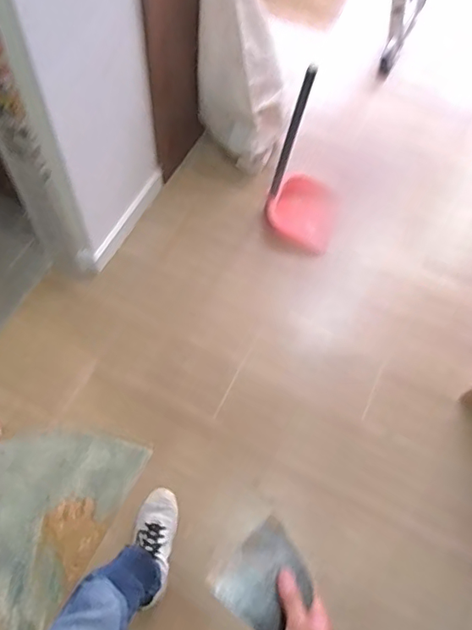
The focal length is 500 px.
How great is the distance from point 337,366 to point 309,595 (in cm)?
102.4

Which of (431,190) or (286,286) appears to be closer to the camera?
(286,286)

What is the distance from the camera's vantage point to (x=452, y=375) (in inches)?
60.53

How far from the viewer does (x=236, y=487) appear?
1385 millimetres

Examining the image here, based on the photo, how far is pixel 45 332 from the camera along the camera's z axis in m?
1.509

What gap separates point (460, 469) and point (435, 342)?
1.286 feet

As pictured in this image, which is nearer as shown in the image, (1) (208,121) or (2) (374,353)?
(2) (374,353)

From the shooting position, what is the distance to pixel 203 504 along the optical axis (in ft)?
4.539

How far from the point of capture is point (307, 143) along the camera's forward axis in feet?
6.760

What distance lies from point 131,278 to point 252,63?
0.770 m

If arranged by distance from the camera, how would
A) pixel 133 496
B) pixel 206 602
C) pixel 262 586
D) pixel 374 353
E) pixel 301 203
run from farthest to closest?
pixel 301 203 → pixel 374 353 → pixel 133 496 → pixel 206 602 → pixel 262 586

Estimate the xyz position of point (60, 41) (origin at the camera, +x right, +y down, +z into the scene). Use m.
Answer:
(-0.441, -0.686, 1.226)

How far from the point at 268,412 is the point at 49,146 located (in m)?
0.919

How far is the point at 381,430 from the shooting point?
1475 millimetres

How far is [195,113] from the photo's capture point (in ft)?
5.890

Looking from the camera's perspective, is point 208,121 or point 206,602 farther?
point 208,121

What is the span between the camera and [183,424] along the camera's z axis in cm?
147.0

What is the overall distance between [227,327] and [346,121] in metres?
1.167

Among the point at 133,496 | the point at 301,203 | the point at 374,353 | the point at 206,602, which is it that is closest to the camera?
the point at 206,602

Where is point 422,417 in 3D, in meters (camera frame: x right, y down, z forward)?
(0.530, 0.290, 1.474)

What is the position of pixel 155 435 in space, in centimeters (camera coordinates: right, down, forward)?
(-23.6, 35.0, 145.9)

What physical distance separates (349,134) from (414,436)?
129.0 centimetres

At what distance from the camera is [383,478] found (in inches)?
56.26
